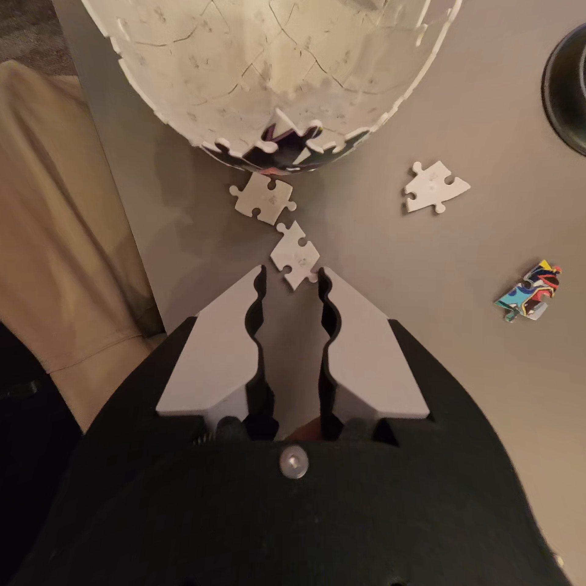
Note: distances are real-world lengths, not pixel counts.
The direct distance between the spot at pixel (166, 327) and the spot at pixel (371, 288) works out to 13.1 cm.
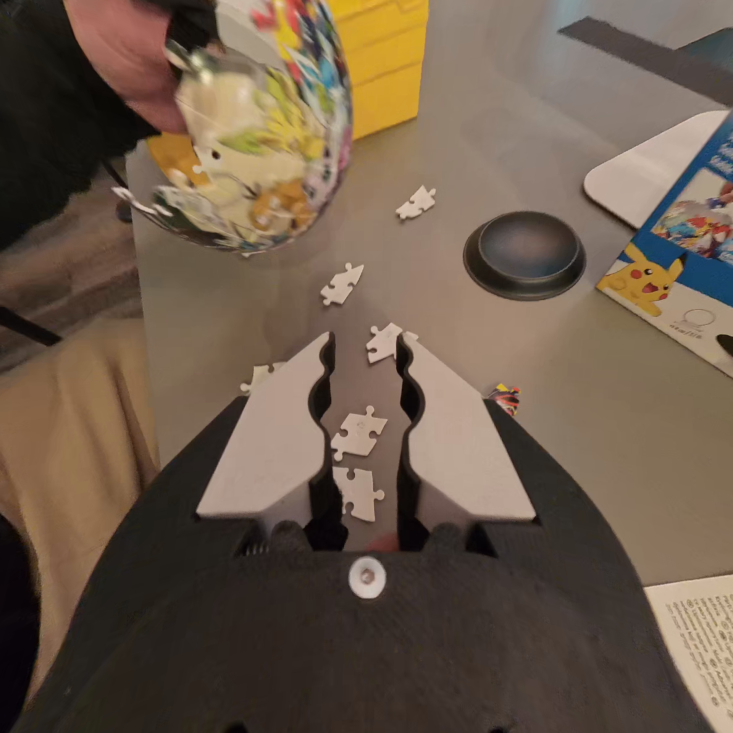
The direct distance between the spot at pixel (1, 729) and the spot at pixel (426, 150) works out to 51.9 cm.
